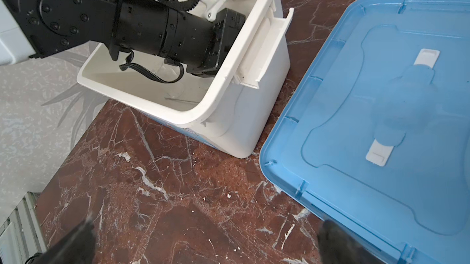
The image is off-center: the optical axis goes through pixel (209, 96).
If the gripper's fingertips are the origin and the axes are the camera's (x right, y down, z forward), what are the blue lid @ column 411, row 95's coordinates in centimeters? Answer: (26.0, -5.8, 18.4)
